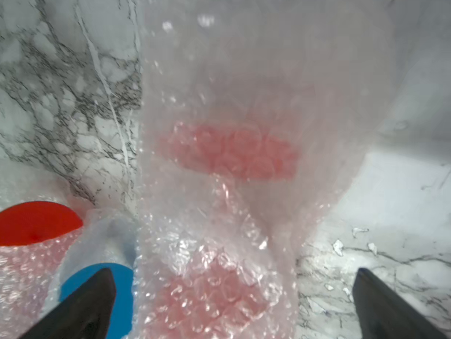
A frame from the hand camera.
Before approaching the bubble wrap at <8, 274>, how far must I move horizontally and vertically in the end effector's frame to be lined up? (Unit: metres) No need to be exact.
Go 0.18 metres to the left and 0.08 metres down.
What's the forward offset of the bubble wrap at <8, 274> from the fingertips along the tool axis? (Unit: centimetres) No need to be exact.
Looks like 6 centimetres.
